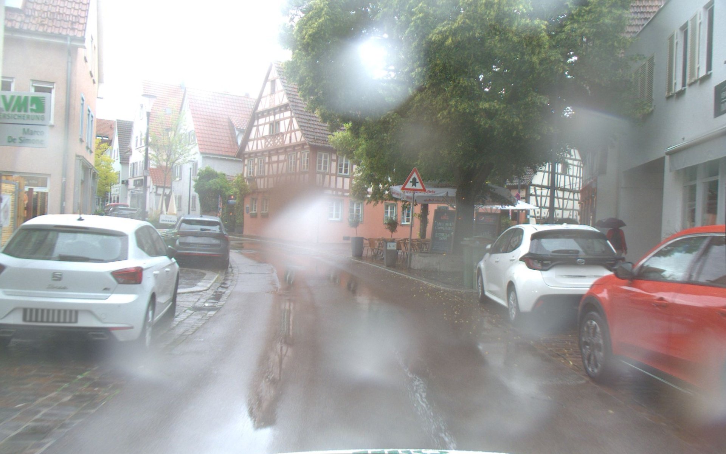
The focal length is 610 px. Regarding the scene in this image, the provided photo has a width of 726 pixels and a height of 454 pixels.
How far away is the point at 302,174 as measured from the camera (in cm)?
3618

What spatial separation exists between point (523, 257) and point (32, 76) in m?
17.0

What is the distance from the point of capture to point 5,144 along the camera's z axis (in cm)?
1001

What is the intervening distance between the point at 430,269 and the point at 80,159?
12200mm

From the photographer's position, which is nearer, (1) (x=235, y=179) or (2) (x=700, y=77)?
(2) (x=700, y=77)

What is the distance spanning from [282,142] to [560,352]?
103ft

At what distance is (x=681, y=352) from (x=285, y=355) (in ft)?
13.4

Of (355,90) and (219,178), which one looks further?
(219,178)

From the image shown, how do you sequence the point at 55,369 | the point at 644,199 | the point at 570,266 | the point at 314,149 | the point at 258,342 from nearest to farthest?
the point at 55,369 → the point at 258,342 → the point at 570,266 → the point at 644,199 → the point at 314,149

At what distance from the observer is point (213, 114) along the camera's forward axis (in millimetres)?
51224

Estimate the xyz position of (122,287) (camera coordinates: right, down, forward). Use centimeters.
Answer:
(-256, 63, 633)

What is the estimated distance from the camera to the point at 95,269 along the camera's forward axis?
20.4 feet

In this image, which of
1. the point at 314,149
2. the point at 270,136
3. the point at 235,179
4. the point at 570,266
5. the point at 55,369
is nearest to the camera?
the point at 55,369

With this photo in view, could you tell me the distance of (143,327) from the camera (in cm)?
647

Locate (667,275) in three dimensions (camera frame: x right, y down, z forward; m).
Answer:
(2.60, 0.43, 5.31)

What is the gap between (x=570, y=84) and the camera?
46.7 ft

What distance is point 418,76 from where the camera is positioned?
12.5 metres

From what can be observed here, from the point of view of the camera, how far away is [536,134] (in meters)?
12.8

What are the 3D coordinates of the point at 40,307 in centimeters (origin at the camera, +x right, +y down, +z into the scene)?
(-326, 80, 607)

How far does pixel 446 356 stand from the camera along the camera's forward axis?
20369mm

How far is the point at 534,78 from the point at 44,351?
1242cm

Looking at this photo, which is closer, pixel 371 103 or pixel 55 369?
pixel 55 369

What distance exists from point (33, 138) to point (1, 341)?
194 inches
